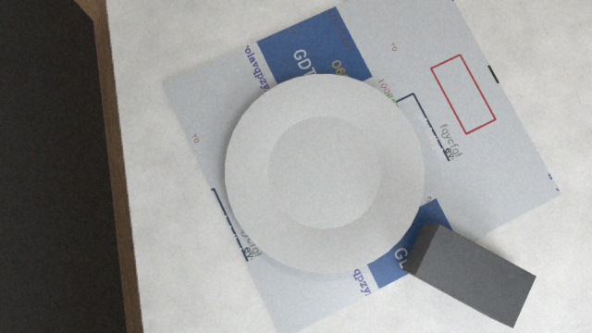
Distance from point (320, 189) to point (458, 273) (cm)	19.5 centimeters
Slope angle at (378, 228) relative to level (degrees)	10 deg
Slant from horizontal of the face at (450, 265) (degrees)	0 deg
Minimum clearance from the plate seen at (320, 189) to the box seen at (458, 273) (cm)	1.9 centimeters
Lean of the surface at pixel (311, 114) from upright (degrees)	75 deg
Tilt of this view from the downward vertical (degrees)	8 deg
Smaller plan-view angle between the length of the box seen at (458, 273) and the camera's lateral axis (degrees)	28 deg
